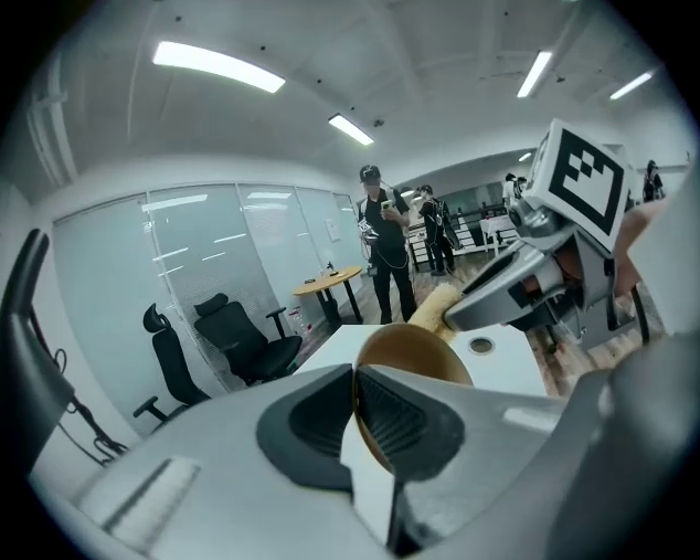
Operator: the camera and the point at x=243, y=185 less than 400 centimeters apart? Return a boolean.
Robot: true
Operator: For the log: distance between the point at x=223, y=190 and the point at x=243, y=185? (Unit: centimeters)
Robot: roughly 31.2 centimeters
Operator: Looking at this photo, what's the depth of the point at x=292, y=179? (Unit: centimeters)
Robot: roughly 260.6 centimeters
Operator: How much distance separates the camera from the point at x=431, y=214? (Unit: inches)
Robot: roughly 98.8 inches
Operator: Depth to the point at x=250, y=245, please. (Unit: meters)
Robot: roughly 1.881 meters
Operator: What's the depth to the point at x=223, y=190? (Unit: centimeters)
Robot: roughly 164.0 centimeters
